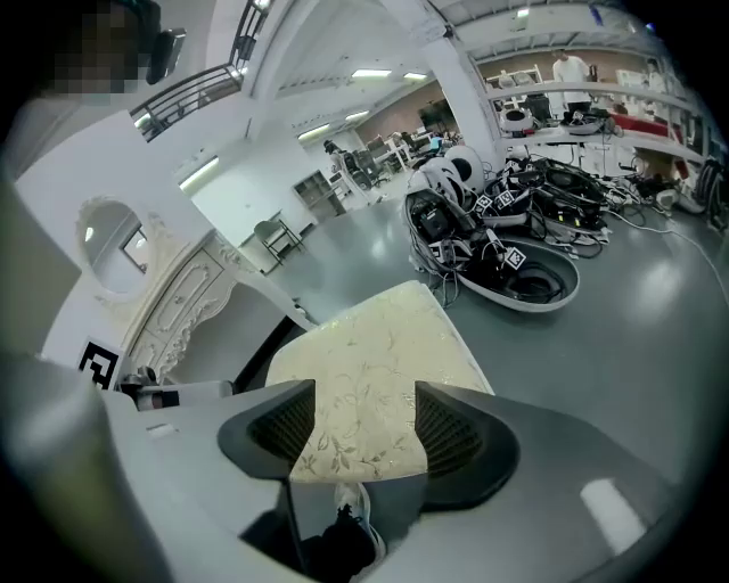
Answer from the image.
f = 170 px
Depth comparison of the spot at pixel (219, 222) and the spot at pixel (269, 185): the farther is the spot at pixel (269, 185).
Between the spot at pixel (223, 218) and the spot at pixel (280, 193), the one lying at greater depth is the spot at pixel (280, 193).
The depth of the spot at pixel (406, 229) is 0.79 m.
